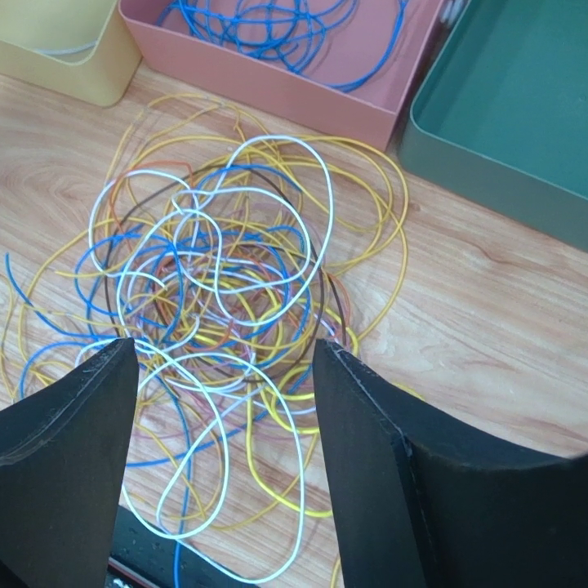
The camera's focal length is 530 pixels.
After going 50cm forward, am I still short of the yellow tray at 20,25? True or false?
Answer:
False.
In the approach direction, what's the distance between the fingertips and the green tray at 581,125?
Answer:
Still 219mm.
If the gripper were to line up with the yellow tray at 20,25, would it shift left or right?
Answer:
The answer is left.
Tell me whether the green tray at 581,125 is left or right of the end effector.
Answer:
It's right for the green tray at 581,125.
